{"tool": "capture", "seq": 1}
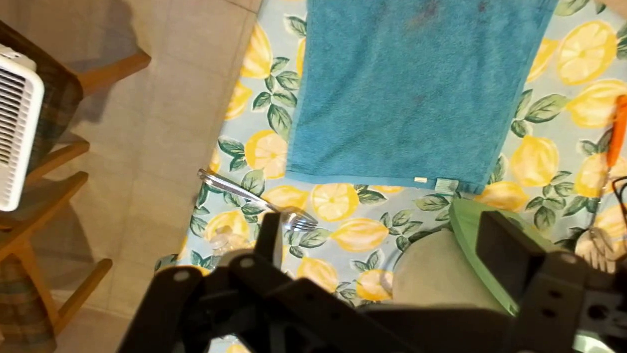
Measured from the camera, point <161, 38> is 46 inches away.
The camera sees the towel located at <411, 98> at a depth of 20 inches.
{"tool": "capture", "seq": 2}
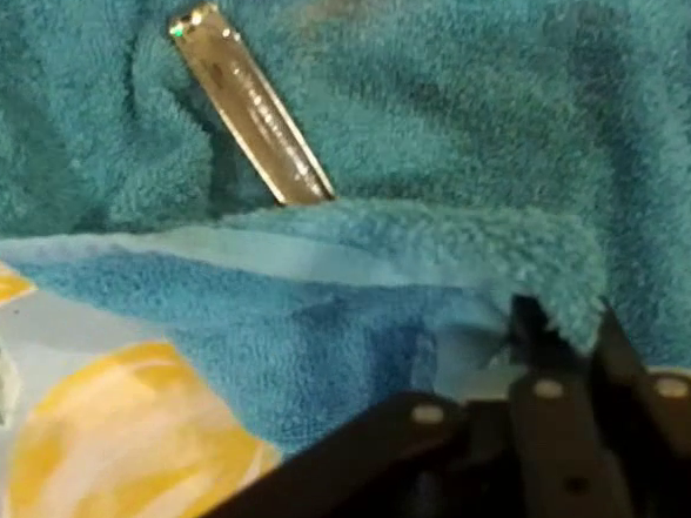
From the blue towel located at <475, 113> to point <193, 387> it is 5 inches.
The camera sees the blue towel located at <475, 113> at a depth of 10 inches.
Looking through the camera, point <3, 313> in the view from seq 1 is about 40 inches away.
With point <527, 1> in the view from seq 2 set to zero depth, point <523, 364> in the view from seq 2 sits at -4 inches.
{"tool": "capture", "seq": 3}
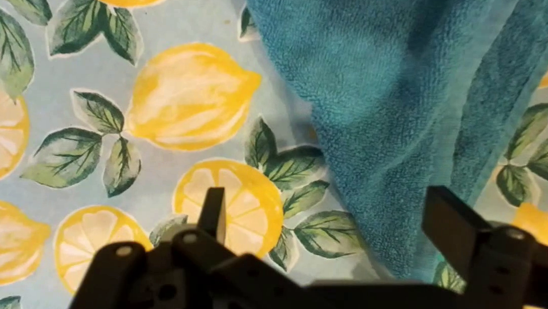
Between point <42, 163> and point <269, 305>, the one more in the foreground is point <269, 305>.
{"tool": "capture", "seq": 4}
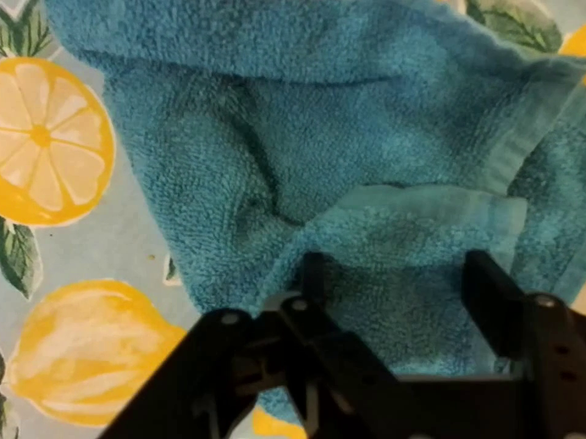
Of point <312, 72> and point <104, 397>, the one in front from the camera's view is point <312, 72>.
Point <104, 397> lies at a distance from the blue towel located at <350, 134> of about 6 inches.
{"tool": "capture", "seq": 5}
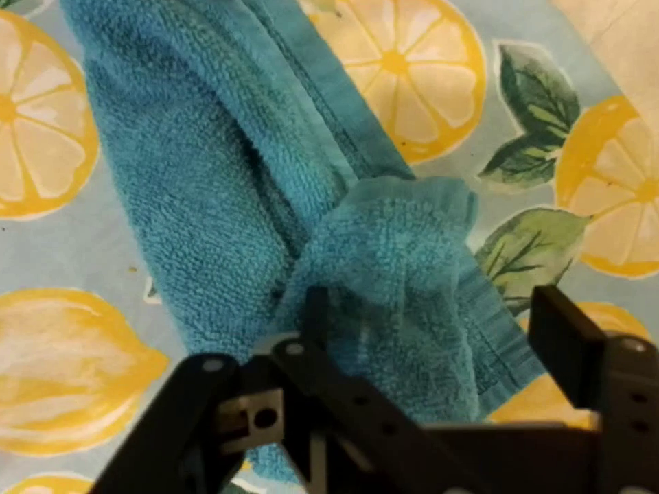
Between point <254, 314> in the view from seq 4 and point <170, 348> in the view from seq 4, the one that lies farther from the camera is point <170, 348> in the view from seq 4.
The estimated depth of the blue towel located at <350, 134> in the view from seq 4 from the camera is 7 inches.
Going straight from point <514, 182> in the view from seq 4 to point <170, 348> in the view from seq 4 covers 6 inches.
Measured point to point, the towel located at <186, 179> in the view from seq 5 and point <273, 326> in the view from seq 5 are 2 inches apart.
